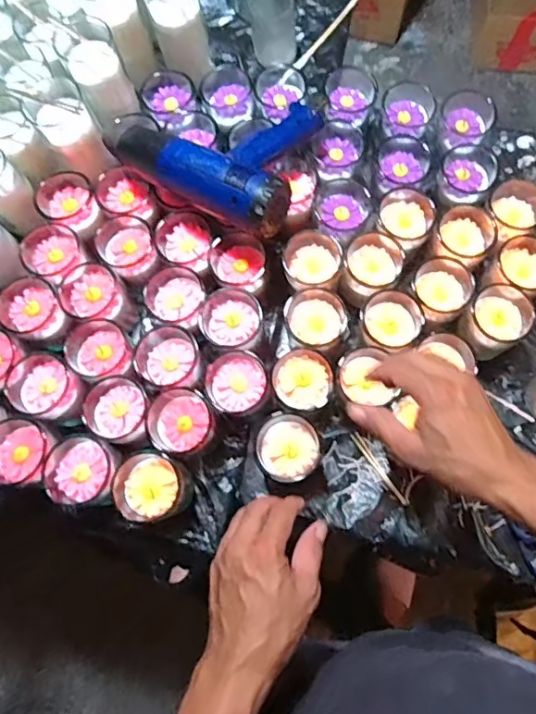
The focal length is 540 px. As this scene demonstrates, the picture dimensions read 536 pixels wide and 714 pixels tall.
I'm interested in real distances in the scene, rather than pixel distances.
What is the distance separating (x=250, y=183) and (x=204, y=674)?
17.55 inches

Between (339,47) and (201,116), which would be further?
(339,47)

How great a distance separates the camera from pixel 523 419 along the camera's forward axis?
661mm

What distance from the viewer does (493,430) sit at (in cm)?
41.1

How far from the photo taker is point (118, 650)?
1.324m

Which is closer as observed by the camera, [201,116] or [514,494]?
[514,494]

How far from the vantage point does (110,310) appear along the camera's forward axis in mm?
651

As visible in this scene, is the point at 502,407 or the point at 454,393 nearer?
the point at 454,393

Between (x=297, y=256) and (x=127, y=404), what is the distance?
26.1 cm

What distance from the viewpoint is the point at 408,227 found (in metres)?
0.649

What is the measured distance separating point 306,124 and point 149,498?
463 mm

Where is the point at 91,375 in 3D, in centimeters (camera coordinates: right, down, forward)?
(-19.9, 1.7, 63.0)

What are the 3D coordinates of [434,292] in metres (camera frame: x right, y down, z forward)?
(0.199, -0.078, 0.630)

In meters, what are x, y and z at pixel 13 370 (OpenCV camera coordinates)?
(-0.288, 0.012, 0.638)

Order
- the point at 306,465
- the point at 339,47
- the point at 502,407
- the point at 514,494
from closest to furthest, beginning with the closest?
the point at 514,494, the point at 306,465, the point at 502,407, the point at 339,47

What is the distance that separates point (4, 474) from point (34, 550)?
2.765 ft

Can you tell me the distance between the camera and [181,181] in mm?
599

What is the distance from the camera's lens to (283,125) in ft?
2.029

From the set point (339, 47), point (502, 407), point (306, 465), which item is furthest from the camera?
point (339, 47)

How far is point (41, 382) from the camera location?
63.4 cm

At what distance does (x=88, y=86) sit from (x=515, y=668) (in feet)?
2.473

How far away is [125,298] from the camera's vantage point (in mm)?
689

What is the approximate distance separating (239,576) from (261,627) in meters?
0.038
